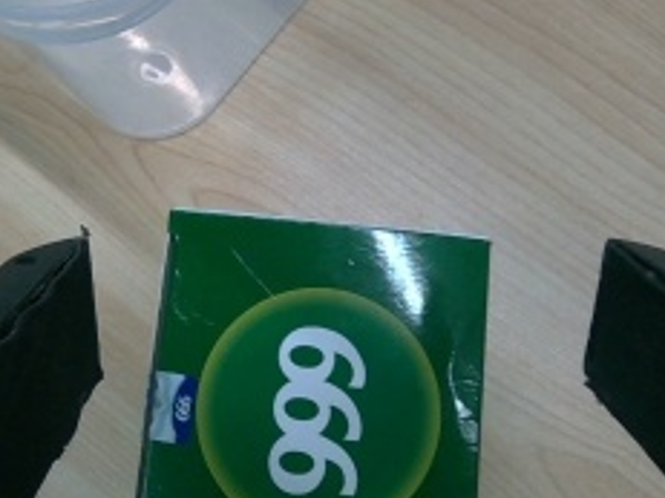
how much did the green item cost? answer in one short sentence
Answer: i can't tell its price from the photo.
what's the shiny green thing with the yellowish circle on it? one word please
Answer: box
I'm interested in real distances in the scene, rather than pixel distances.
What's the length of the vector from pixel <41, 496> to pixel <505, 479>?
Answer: Approximately 15.4 centimeters.
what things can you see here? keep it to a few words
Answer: green box, clear plastic item, black gripper fingers, wood-look surface
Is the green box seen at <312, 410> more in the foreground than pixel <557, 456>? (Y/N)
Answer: Y.
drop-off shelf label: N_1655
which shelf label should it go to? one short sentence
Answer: it should go to the shelf labelled N_1655.
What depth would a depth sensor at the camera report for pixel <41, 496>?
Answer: Approximately 20.4 centimeters.
